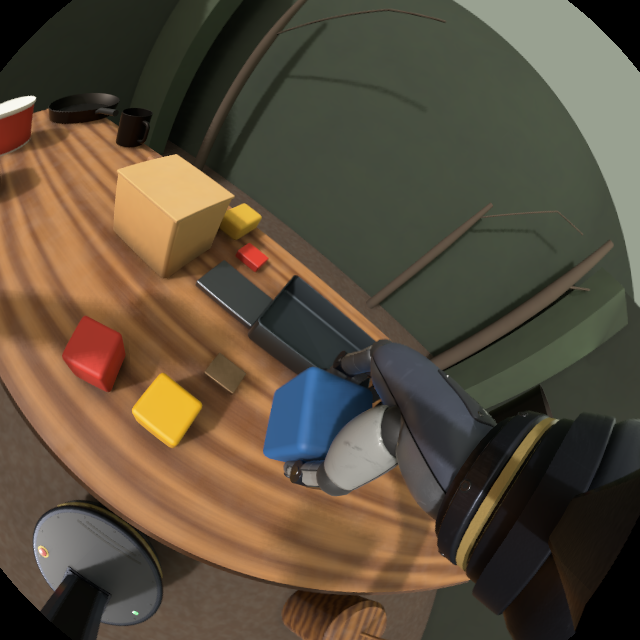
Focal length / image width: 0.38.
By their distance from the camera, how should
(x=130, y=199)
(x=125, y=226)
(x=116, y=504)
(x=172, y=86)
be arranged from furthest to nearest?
(x=172, y=86)
(x=125, y=226)
(x=130, y=199)
(x=116, y=504)

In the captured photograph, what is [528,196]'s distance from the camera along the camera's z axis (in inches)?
56.14

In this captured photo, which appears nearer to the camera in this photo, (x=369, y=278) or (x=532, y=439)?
(x=532, y=439)

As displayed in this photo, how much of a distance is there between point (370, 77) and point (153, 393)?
8.013 feet

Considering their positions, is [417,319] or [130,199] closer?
[130,199]

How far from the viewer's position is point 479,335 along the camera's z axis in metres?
2.020

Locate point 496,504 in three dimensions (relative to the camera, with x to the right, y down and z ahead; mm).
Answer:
(43, 45, 36)

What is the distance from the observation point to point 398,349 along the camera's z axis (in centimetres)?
12.1

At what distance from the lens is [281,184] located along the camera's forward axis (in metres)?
2.168

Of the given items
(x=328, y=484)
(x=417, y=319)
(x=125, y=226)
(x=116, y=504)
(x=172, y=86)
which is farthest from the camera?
(x=417, y=319)

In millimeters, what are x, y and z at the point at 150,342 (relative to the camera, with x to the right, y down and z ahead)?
(-231, 31, 276)

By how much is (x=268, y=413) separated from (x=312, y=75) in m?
2.528

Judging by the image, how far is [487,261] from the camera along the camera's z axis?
196.2cm

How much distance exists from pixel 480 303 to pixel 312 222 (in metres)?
1.991

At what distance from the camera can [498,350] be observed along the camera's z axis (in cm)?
203.9

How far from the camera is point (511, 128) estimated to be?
1.132 meters

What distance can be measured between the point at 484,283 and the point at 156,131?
3693 mm

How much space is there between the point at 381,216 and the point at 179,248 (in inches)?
83.78

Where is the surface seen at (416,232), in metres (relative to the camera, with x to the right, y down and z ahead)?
(0.907, -0.822, 2.069)

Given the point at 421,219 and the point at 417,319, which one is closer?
the point at 421,219

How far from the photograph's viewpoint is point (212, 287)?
1.208ft

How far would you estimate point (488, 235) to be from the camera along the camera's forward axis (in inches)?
71.41

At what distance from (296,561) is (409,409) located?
0.332 m
